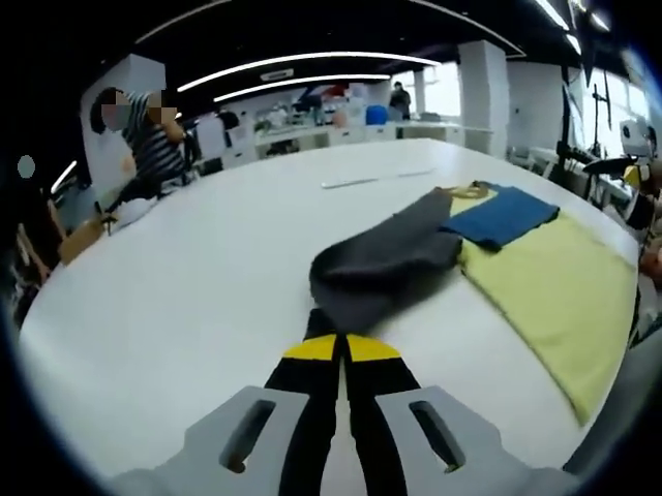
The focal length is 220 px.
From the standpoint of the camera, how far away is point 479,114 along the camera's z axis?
296.7 cm

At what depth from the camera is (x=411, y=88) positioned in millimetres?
4669

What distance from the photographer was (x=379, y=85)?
5.093m

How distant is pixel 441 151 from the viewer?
0.752 m

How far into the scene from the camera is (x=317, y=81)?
4923 mm

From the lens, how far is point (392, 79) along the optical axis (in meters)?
5.005

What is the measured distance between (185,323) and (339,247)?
0.644 feet

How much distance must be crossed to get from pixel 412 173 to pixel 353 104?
2.205 m

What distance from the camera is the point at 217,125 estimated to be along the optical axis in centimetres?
178.5

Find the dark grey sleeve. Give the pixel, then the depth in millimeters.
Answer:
(383,264), 214 millimeters

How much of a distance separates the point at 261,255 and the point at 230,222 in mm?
161

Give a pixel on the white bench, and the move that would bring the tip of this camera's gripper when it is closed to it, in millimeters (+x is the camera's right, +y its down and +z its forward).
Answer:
[208, 279], offset (-168, -4, 120)

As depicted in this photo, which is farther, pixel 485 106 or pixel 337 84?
pixel 337 84

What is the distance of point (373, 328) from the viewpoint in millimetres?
172

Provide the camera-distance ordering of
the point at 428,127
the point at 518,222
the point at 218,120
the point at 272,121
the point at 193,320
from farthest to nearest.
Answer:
the point at 272,121, the point at 428,127, the point at 218,120, the point at 518,222, the point at 193,320

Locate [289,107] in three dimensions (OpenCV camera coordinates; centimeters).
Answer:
(-143.4, -377.8, 518.4)

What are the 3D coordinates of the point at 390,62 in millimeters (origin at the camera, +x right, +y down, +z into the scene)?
(1383, -5003, 4431)

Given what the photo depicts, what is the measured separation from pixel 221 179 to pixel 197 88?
18.028 feet

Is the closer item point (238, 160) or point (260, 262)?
point (260, 262)
